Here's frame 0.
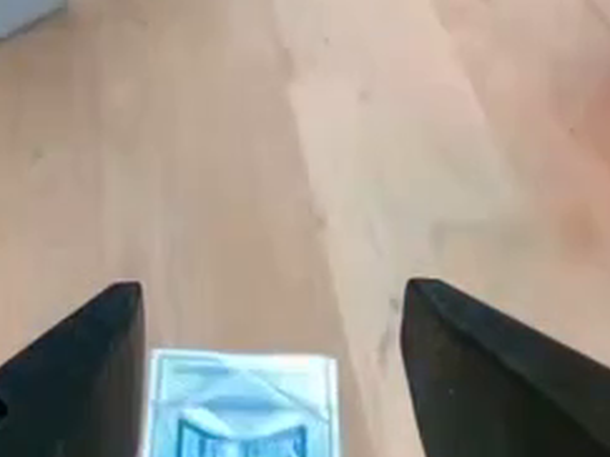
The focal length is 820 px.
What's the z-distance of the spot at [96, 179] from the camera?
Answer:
36.1 cm
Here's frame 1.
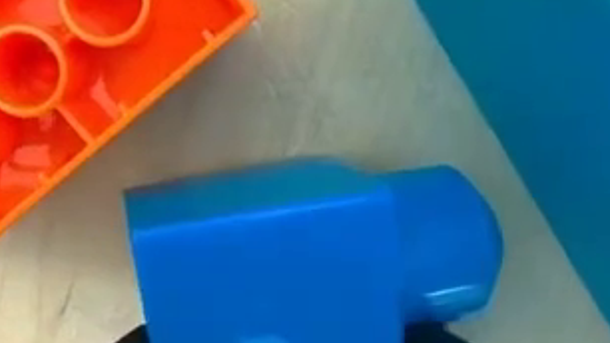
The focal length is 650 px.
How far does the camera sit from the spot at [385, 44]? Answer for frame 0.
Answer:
44.0 cm
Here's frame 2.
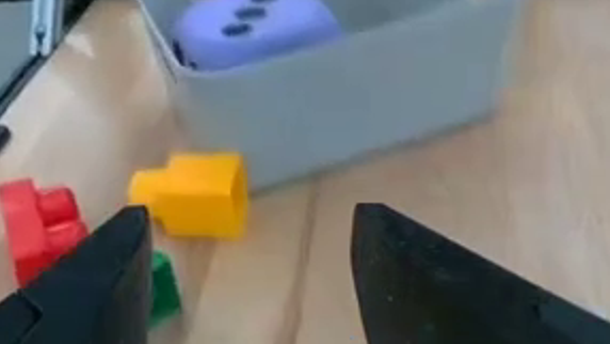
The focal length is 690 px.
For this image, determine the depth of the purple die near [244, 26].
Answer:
35.5 cm
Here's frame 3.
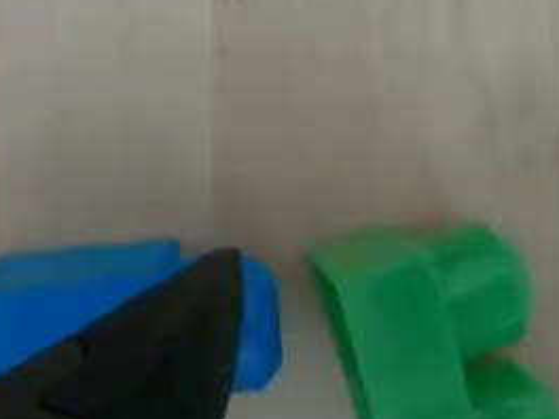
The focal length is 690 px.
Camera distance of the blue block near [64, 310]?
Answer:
12.4 cm
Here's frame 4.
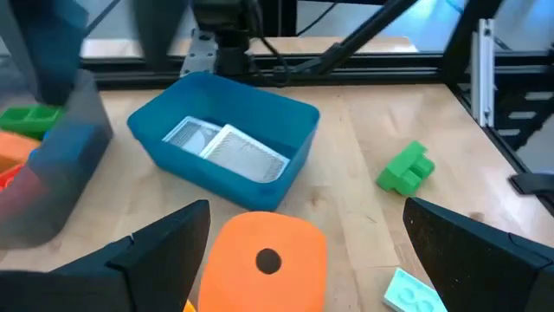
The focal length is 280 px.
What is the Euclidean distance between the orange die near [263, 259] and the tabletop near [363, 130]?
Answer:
26.7 cm
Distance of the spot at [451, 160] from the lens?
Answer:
35.7 cm
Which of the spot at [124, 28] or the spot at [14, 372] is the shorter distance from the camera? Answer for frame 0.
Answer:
The spot at [14, 372]
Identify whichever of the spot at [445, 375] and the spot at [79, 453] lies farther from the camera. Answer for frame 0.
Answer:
The spot at [445, 375]
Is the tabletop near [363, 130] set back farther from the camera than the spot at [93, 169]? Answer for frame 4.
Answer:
Yes
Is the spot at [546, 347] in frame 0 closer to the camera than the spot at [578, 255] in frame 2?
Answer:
Yes
